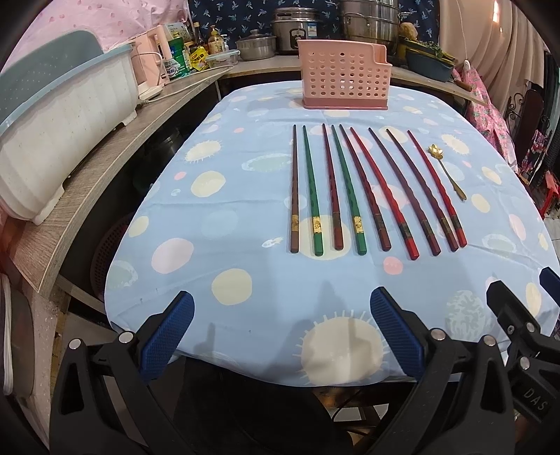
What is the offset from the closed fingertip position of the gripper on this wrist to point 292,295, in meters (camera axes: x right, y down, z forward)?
(0.010, 0.020, 0.036)

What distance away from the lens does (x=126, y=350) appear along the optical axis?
2.13 inches

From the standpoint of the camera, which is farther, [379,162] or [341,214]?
[379,162]

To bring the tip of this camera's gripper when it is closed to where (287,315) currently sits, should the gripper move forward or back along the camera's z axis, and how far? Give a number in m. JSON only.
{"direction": "forward", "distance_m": 0.026}

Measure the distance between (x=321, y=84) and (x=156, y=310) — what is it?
17.21 inches

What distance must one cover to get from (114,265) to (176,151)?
47.2 centimetres

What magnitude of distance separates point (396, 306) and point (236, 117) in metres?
0.43

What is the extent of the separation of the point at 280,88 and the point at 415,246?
53.0 cm

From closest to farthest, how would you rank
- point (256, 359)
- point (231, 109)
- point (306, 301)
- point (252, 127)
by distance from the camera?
point (256, 359), point (306, 301), point (252, 127), point (231, 109)

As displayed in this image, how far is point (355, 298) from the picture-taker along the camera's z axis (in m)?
0.16

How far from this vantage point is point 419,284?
0.15 m

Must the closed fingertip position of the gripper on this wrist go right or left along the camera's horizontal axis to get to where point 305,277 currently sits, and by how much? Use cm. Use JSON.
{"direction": "right", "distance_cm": 2.1}

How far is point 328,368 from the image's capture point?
0.13m

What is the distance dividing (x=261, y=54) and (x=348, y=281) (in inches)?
39.07

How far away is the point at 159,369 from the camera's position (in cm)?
6.3

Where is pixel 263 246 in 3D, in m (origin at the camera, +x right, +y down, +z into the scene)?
(-0.016, 0.018, 0.198)

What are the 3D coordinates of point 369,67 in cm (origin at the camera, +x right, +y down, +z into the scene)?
(17.1, -30.6, 30.3)

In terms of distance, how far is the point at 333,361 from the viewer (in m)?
0.13

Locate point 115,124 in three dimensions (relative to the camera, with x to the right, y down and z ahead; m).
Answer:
(-0.338, -0.209, 0.306)

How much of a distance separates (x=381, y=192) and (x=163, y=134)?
61.3 cm

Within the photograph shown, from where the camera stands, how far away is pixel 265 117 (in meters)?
0.38

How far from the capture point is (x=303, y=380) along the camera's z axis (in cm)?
12.8

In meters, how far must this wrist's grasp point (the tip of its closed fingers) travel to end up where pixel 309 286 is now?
0.05

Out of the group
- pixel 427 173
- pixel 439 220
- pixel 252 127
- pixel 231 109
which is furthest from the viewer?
pixel 231 109

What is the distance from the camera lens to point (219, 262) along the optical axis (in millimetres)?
192

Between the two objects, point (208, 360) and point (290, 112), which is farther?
point (290, 112)

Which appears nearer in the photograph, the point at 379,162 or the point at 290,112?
the point at 379,162
